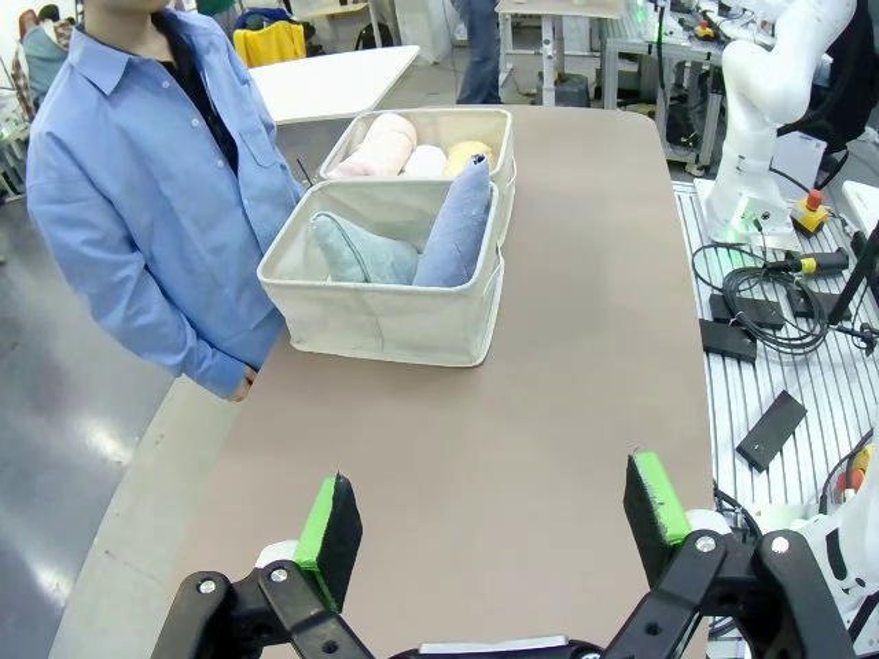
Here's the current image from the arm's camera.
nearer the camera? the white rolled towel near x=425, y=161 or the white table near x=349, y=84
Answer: The white rolled towel sits closer.
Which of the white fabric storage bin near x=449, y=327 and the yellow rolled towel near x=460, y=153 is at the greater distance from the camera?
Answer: That's the yellow rolled towel.
